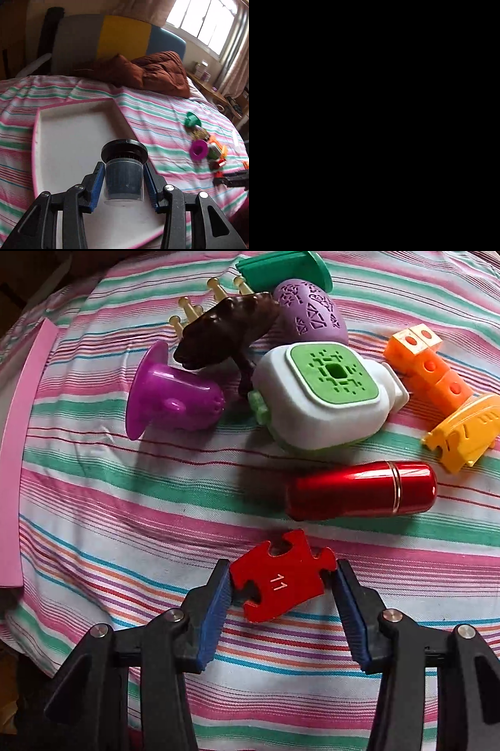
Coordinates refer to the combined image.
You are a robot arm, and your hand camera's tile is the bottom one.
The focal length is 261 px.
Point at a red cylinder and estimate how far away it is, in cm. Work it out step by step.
Pixel: (362, 489)
Endpoints: (359, 464), (362, 516)
Span in the image = sqrt((362 - 359)^2 + (516 - 464)^2) = 52 px
Actual span ≈ 2.4 cm
Depth = focal length * actual span / span in the image = 261 * 2.4 / 52 = 12.0 cm
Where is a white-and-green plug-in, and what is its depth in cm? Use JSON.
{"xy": [324, 395], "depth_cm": 9.7}
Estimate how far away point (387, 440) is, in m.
0.142
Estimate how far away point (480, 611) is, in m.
0.117
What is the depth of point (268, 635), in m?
0.125
